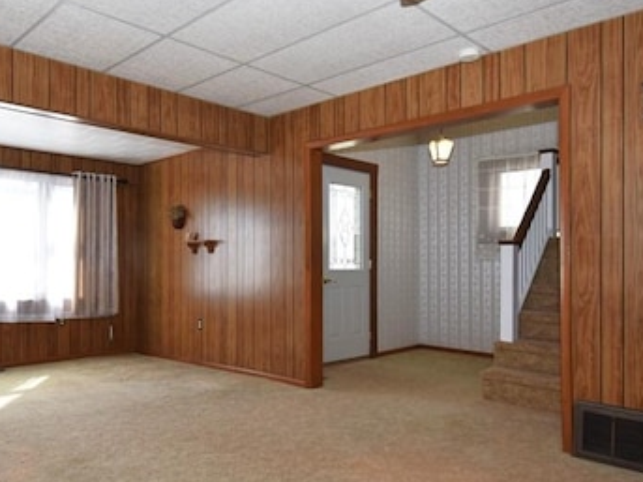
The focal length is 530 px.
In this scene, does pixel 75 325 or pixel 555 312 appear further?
pixel 75 325

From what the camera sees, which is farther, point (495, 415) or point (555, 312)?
point (555, 312)

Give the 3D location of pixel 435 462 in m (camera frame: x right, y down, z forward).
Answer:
(0.61, 1.22, 2.93)

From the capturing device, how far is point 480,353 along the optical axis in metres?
6.66

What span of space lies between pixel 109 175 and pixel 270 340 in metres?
3.05

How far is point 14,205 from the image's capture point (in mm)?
5414

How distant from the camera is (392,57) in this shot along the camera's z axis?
143 inches

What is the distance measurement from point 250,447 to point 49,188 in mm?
4179

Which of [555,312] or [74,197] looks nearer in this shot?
[555,312]

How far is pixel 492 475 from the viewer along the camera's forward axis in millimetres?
2779

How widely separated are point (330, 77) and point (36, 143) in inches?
131

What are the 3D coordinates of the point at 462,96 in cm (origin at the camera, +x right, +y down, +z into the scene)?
(92, -96, 373)

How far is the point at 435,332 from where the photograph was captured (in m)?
7.10

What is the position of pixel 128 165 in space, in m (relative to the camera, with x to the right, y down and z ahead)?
(-2.50, -0.95, 6.58)

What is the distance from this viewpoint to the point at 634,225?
309 cm

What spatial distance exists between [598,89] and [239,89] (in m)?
2.42

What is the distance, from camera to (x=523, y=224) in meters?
5.16

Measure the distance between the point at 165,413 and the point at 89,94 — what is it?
92.2 inches

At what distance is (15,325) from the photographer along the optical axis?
5455mm

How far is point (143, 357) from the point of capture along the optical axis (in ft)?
20.2

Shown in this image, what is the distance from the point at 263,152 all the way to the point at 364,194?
1793 mm

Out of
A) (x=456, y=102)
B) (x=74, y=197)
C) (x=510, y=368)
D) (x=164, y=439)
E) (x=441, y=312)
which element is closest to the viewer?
(x=164, y=439)

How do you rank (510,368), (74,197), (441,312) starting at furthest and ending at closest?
(441,312) > (74,197) > (510,368)
